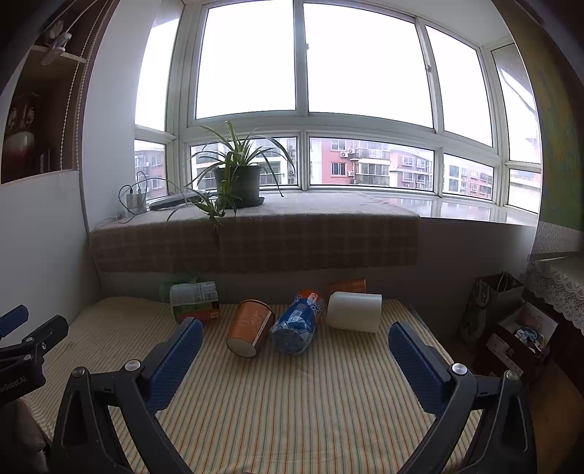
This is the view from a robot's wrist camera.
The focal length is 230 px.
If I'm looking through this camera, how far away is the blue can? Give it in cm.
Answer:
Depth: 34.3 centimeters.
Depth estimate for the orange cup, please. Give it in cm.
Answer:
Around 34.6 centimeters.
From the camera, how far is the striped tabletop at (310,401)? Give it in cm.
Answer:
26.3 centimeters from the camera.
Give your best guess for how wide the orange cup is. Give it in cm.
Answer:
Probably around 6.4 centimeters.
